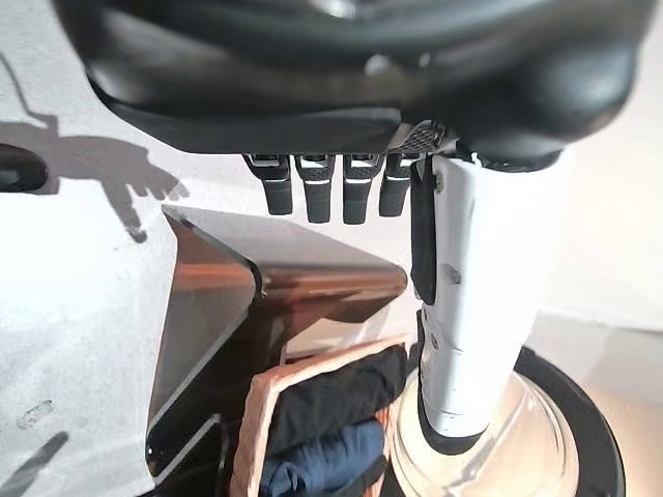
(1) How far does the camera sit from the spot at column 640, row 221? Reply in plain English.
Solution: The camera is 136.4cm from the spot at column 640, row 221.
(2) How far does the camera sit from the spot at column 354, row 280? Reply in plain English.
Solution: The camera is 40.1cm from the spot at column 354, row 280.
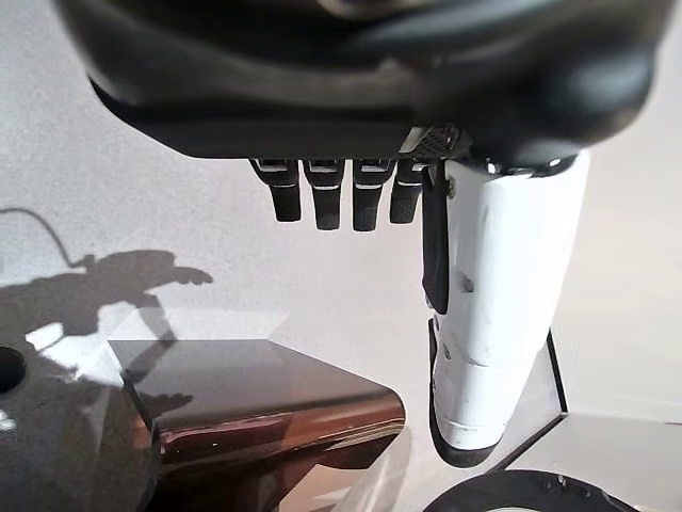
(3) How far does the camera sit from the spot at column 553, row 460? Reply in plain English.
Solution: The camera is 118.5cm from the spot at column 553, row 460.
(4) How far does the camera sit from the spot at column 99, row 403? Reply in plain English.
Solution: The camera is 52.4cm from the spot at column 99, row 403.
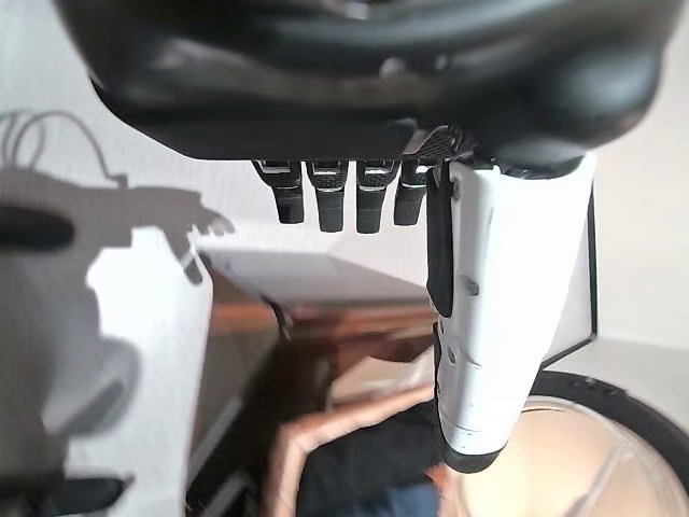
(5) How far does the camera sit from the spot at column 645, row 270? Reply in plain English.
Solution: The camera is 142.4cm from the spot at column 645, row 270.
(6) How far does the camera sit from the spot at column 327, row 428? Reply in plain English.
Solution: The camera is 29.8cm from the spot at column 327, row 428.
